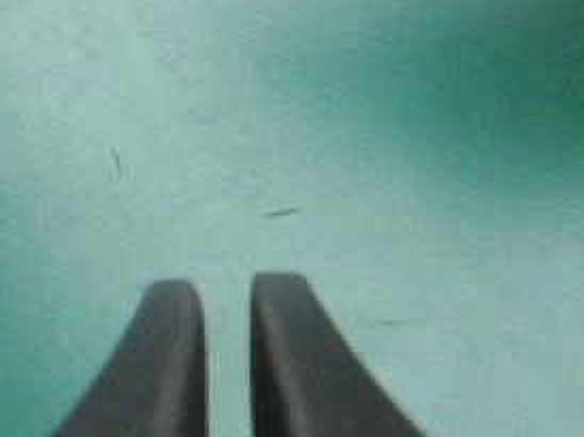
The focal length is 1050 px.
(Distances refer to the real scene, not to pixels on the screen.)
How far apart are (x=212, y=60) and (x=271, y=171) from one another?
0.144 feet

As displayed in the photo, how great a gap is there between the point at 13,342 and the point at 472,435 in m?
0.12

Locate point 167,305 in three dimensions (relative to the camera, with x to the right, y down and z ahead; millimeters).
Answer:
(-13, 9, 109)

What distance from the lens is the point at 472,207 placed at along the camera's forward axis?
0.29 meters

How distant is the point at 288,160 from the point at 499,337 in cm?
7.3

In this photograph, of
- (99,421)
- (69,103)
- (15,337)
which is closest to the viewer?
(99,421)

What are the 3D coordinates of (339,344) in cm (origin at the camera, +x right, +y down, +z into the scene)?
(0.4, 1.2, 10.1)

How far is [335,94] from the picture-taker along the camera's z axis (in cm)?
30.6

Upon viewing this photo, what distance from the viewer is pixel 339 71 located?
310mm

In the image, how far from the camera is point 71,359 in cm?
27.1

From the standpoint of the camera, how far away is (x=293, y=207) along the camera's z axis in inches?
11.35

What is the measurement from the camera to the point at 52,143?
0.30 meters

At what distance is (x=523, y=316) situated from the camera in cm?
27.0

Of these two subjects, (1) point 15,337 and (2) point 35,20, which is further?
(2) point 35,20

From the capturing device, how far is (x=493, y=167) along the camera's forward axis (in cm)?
29.1

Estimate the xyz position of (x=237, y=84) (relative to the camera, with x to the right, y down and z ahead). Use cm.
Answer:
(-1.6, -4.0, 31.0)

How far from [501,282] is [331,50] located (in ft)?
0.28

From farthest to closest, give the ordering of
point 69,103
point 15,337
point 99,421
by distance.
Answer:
point 69,103 > point 15,337 > point 99,421

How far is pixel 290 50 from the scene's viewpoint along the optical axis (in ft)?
1.03

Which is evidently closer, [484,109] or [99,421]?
[99,421]

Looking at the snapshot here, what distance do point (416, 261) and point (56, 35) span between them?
0.13 m

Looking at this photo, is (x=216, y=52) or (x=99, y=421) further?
(x=216, y=52)

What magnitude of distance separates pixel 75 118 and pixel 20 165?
2.1 cm
